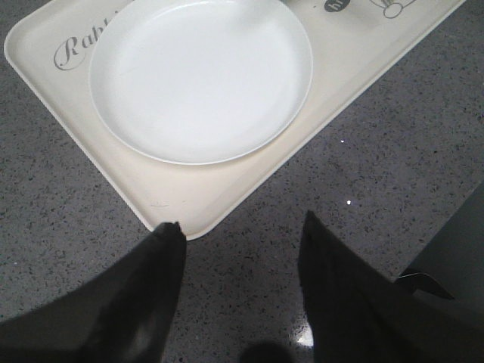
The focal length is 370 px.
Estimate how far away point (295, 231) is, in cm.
27.1
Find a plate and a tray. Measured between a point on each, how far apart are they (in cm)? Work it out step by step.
Plate: at (197, 82), depth ≈ 32.1 cm
Tray: at (358, 38), depth ≈ 33.3 cm
Offset in the image plane ≈ 14.9 cm
Depth offset = 33.3 - 32.1 = 1.2 cm
Distance = √(offset in the image plane² + depth offset²) = √(14.9² + 1.2²) = 14.9 cm
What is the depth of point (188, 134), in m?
0.301
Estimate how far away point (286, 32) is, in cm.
32.6
